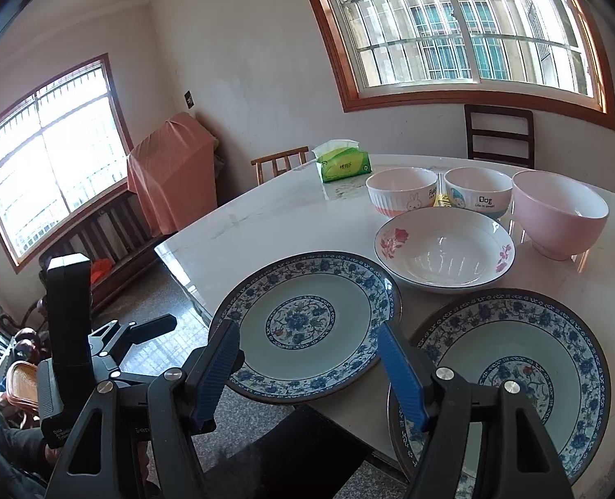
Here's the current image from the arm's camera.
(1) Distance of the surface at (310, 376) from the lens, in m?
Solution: roughly 0.189 m
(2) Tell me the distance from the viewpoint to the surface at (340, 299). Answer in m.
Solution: roughly 0.259 m
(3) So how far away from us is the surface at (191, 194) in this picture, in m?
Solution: roughly 2.073 m
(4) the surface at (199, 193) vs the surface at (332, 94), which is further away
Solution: the surface at (199, 193)
